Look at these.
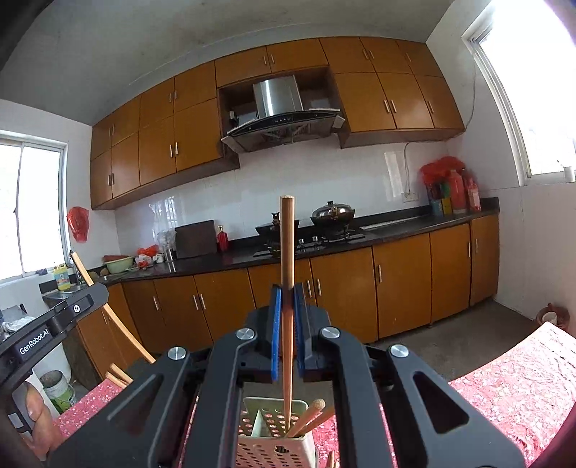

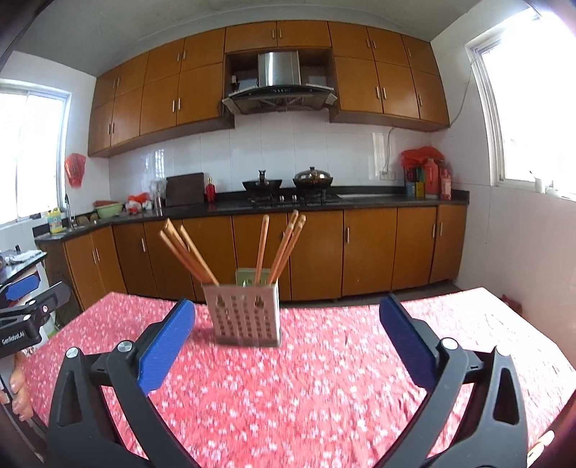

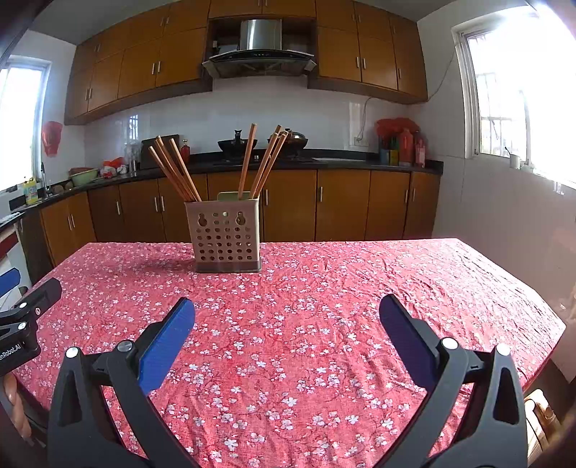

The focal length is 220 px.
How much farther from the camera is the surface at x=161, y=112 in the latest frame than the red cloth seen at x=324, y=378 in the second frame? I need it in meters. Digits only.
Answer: 1.37
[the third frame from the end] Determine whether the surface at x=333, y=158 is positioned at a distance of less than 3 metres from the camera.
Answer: Yes.
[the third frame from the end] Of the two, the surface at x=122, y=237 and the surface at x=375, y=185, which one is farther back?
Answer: surface at x=122, y=237
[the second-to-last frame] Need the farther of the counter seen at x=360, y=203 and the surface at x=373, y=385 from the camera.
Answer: counter seen at x=360, y=203
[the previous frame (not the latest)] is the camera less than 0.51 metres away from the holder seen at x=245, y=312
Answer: Yes.
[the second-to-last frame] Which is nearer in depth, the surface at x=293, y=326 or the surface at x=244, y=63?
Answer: surface at x=293, y=326
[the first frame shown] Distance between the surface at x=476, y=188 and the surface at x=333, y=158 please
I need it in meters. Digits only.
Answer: 1.25
